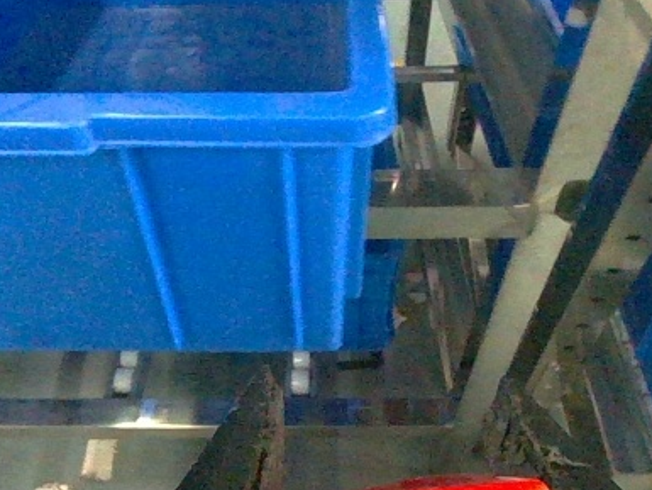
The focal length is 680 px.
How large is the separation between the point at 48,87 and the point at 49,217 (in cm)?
36.3

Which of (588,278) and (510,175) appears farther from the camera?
(588,278)

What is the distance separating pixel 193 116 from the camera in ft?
0.85

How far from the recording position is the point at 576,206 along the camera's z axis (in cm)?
49.3

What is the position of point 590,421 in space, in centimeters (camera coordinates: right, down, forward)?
(30.3, 20.2, 78.1)

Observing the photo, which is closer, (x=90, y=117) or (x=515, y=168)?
(x=90, y=117)

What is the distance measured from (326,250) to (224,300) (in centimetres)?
6.3

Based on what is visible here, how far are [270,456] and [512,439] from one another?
0.03 meters

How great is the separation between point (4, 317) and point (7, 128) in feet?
0.47

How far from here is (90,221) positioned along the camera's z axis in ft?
0.99

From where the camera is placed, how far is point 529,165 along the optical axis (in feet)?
1.69

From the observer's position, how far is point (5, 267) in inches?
12.88

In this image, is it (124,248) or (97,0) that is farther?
(97,0)

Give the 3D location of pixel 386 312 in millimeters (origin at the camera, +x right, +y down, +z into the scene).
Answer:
(77, 86, 867)

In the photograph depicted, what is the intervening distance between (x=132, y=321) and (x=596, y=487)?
0.32 meters

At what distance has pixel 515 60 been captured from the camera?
2.130 feet

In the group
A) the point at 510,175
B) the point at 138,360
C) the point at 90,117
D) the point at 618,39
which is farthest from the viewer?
the point at 138,360

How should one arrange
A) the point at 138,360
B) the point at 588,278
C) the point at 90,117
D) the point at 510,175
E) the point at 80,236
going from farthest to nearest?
1. the point at 138,360
2. the point at 588,278
3. the point at 510,175
4. the point at 80,236
5. the point at 90,117

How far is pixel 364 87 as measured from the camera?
0.914 ft

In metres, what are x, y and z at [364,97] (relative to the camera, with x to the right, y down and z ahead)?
(0.016, -0.060, 0.273)

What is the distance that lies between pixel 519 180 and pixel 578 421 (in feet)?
1.42

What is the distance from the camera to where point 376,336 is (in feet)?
2.88

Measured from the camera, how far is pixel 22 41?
66.7cm
